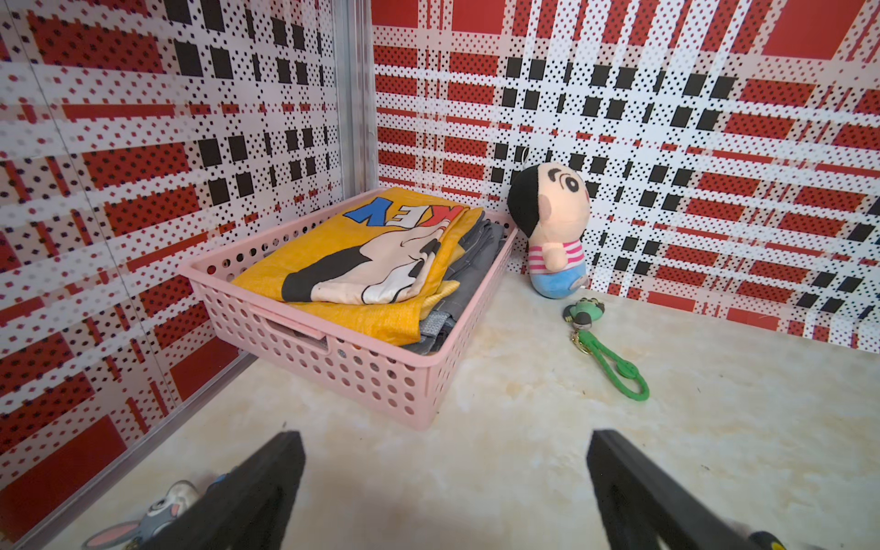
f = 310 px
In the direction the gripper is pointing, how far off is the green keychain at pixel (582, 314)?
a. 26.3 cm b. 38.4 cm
a
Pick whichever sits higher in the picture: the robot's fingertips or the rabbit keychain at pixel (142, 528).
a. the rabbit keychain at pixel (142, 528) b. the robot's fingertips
b
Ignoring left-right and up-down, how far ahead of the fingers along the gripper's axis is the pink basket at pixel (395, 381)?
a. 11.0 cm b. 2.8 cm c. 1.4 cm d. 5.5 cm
a
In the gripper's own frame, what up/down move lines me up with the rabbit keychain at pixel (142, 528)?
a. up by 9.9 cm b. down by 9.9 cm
b
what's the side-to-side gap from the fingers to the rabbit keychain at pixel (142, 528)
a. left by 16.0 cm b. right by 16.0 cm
a
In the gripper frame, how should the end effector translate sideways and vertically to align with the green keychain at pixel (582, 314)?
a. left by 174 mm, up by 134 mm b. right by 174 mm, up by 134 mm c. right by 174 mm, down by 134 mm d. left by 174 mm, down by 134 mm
c
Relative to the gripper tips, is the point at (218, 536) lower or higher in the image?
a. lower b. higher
a
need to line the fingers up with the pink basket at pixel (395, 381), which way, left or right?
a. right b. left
b
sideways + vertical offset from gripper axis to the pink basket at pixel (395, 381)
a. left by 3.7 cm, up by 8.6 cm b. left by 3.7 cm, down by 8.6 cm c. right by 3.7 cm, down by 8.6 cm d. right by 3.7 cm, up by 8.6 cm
b
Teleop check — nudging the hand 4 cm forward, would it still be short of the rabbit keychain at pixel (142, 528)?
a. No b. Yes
a
